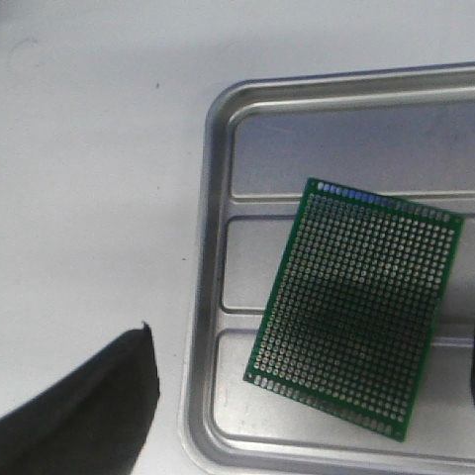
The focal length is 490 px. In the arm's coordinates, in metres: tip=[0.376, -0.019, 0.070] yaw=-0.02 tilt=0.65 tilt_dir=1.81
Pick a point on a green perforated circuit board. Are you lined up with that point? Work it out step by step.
Green perforated circuit board: pixel (355, 306)
Going straight down, the gripper lands at: (350, 358)
Offset right in the picture: about 0.003 m
Offset up in the picture: about 0.018 m
Picture right, in the arm's axes = (cos(yaw), sin(yaw)) = (cos(-0.02), sin(-0.02)) = (1.000, -0.020)
Picture up, in the arm's axes = (-sin(yaw), cos(yaw)) = (0.020, 1.000)
Move = offset right * picture right + offset up * picture up = 0.003 * (1.000, -0.020) + 0.018 * (0.020, 1.000) = (0.003, 0.018) m
Goal = tip + move = (0.376, -0.019) + (0.003, 0.018) = (0.379, -0.001) m
Length of the move = sqrt(0.003^2 + 0.018^2) = 0.018 m
Lined up (within 0.02 m)? 0.018 < 0.02, so yes
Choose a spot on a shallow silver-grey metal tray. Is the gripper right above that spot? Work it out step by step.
Shallow silver-grey metal tray: pixel (214, 297)
Going straight down, the gripper lands at: (350, 358)
Offset right in the picture: about -0.053 m
Offset up in the picture: about 0.025 m
Picture right, in the arm's axes = (cos(yaw), sin(yaw)) = (cos(-0.02), sin(-0.02)) = (1.000, -0.020)
Picture up, in the arm's axes = (-sin(yaw), cos(yaw)) = (0.020, 1.000)
Move = offset right * picture right + offset up * picture up = -0.053 * (1.000, -0.020) + 0.025 * (0.020, 1.000) = (-0.052, 0.026) m
Goal = tip + move = (0.376, -0.019) + (-0.052, 0.026) = (0.324, 0.007) m
Length of the move = sqrt((-0.052)^2 + 0.026^2) = 0.058 m
Lined up (within 0.02 m)? 0.058 >= 0.02, so no
